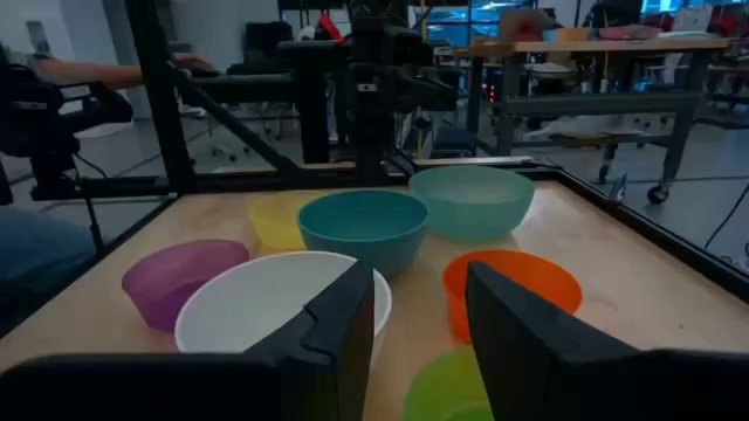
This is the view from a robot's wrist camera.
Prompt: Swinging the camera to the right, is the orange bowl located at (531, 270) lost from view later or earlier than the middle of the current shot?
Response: later

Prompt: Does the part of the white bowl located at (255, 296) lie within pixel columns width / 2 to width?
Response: no

